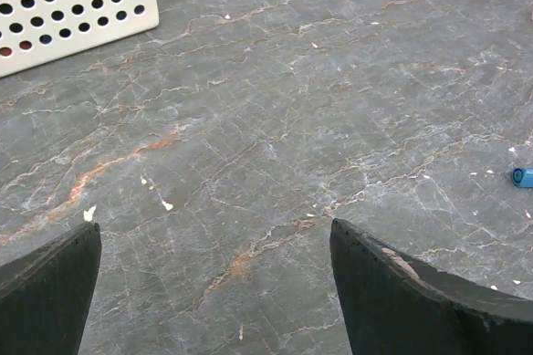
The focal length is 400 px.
**What's the remaining forward stroke to the white blue-tipped pen barrel near (528, 177)? In inches, please. Number only.**
2.7

**To get my fingers lined up with the white blue-tipped pen barrel near (528, 177), which way and how far do I move sideways? In inches, please. Number only. Use signs: + is right.**
+7.4

